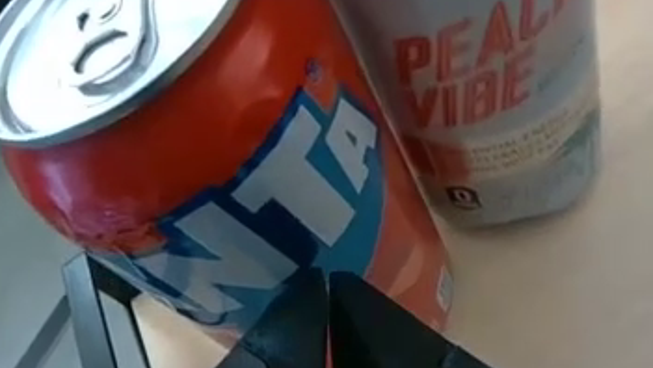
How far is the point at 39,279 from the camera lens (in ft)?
5.593

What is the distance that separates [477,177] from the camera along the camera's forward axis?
0.510 ft

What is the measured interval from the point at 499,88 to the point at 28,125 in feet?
0.300

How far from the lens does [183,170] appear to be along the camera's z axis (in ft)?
0.281

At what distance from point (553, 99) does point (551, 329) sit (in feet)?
0.207

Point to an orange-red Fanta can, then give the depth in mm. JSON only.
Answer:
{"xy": [211, 145], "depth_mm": 85}

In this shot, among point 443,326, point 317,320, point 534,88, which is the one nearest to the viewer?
point 317,320

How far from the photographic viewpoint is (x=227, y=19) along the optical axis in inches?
3.26

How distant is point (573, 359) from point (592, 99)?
0.214 feet

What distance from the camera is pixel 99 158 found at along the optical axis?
85mm

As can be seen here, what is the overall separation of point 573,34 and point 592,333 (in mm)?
77

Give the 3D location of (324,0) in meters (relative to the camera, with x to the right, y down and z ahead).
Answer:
(-0.001, -0.031, 0.104)

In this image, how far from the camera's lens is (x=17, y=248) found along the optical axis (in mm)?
1808

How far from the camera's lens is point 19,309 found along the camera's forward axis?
5.478 feet

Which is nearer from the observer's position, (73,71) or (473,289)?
(73,71)

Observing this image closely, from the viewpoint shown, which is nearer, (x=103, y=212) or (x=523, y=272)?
(x=103, y=212)

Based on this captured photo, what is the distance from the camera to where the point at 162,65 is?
8.0 centimetres

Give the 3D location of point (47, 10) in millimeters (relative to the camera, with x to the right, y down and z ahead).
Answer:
(-50, -31, 103)
